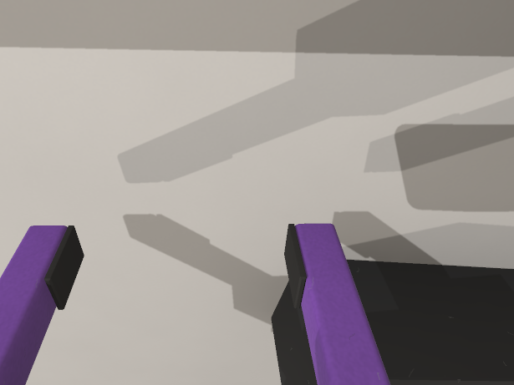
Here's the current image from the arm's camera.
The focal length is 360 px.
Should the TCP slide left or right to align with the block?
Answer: right
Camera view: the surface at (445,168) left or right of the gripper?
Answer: right
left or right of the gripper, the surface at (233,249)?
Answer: right
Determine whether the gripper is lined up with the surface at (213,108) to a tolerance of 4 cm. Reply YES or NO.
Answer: YES.
